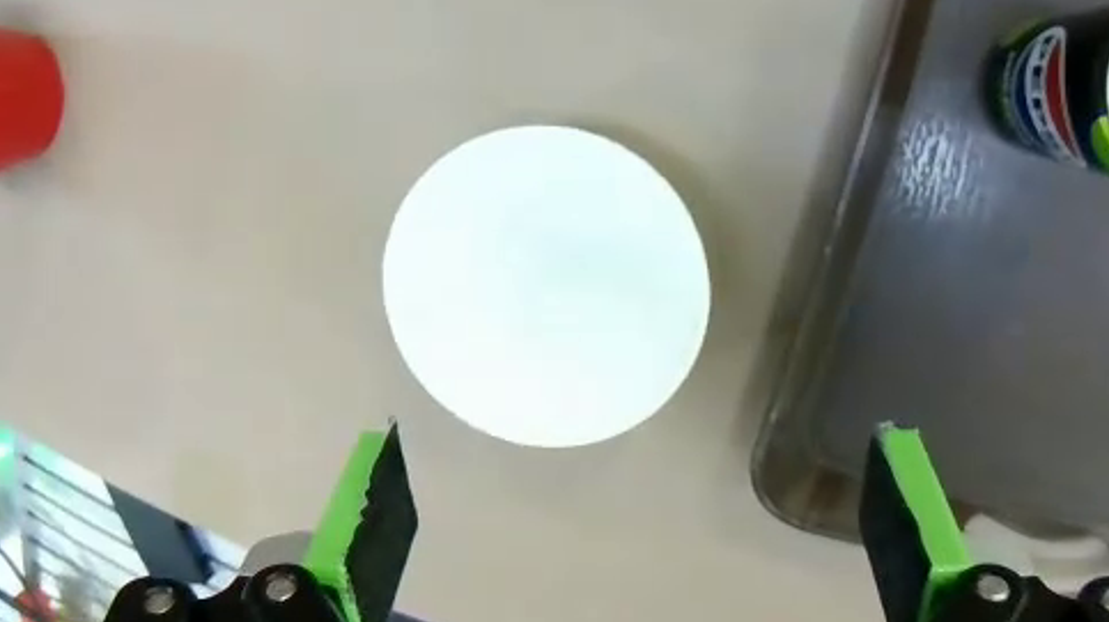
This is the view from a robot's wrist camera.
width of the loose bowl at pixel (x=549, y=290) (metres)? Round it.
I'd put it at 0.11 m.

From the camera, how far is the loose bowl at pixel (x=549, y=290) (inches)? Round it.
About 11 in.

